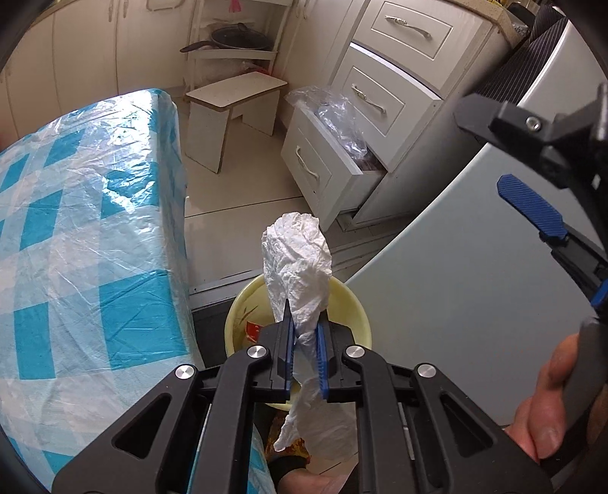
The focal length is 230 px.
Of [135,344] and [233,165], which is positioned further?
[233,165]

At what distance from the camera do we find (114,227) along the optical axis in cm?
13.3

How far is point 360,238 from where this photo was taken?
0.79 meters

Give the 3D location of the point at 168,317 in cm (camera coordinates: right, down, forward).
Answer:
(-7.9, 4.2, 11.8)

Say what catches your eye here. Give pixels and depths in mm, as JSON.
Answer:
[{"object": "crumpled white tissue", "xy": [296, 262], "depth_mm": 112}]

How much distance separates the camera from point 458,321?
0.915 ft

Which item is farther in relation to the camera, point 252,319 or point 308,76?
point 308,76

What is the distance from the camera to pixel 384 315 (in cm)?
42.2

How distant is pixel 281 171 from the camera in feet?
2.74

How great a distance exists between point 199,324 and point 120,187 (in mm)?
421

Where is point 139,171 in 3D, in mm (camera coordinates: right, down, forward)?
(-144, -66, 163)

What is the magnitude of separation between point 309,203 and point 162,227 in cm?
53.7

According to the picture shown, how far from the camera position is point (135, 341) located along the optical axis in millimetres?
103

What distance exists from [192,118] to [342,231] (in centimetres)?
63.5

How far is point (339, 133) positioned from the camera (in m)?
0.51

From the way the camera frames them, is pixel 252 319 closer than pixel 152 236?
No

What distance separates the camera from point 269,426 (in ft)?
1.28

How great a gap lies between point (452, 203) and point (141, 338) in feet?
1.11
